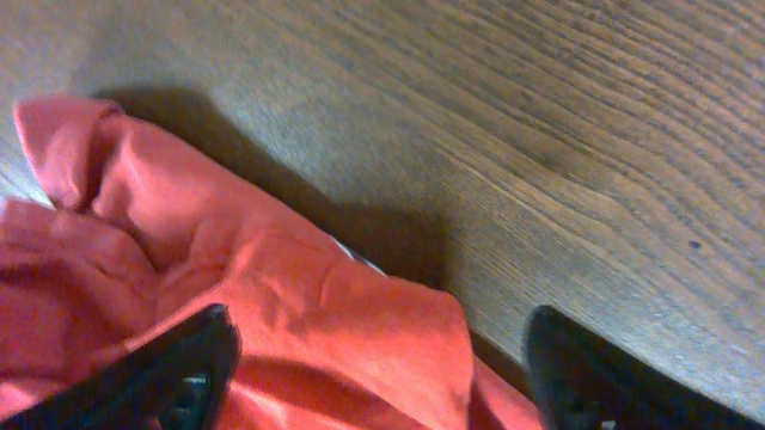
Operator: lateral offset of the cloth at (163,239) from the end effector's fingertips. Answer in inches.
Robot: 3 in left
Operator: Is the cloth still farther away than 1 in along the line the tool tip is pointing? Answer yes or no.
Robot: yes
